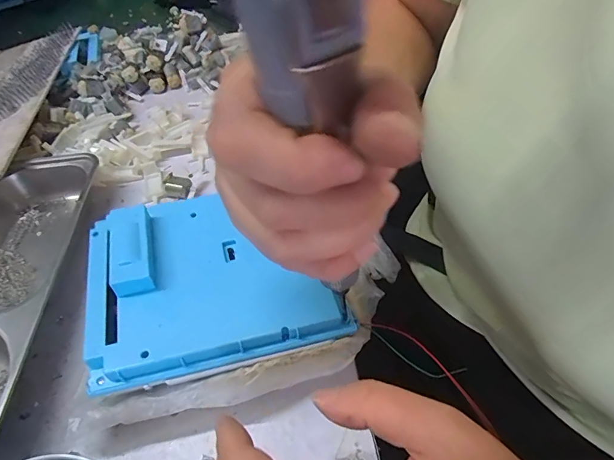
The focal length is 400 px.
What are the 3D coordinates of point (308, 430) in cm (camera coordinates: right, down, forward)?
(0.0, 12.5, 25.4)

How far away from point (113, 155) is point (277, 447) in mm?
321

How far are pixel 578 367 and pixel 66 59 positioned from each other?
1.887ft

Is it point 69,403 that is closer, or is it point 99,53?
point 69,403

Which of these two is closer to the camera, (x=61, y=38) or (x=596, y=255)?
(x=596, y=255)

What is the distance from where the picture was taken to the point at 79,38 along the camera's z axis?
53.6cm

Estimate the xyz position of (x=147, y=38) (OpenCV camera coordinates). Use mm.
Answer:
(-211, -251, 513)

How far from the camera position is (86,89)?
45.4 cm

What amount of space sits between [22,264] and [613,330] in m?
0.410

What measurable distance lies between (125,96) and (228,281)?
36.3 cm

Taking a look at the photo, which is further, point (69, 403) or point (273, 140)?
point (69, 403)

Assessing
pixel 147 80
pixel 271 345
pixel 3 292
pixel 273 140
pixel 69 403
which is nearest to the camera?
pixel 273 140

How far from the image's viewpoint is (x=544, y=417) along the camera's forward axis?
30.1 centimetres

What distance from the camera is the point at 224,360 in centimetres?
23.5

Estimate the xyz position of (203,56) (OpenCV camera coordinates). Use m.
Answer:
(-0.137, -0.228, 0.519)

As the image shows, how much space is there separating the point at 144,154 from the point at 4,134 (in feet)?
0.451

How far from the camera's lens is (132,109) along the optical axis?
480 mm

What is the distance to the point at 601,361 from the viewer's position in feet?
0.599

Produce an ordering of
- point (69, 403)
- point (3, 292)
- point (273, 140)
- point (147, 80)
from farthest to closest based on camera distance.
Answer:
point (147, 80) → point (3, 292) → point (69, 403) → point (273, 140)

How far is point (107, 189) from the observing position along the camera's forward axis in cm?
39.8

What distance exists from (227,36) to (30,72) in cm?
25.1

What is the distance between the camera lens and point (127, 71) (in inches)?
19.13

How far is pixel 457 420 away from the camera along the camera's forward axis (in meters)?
0.165
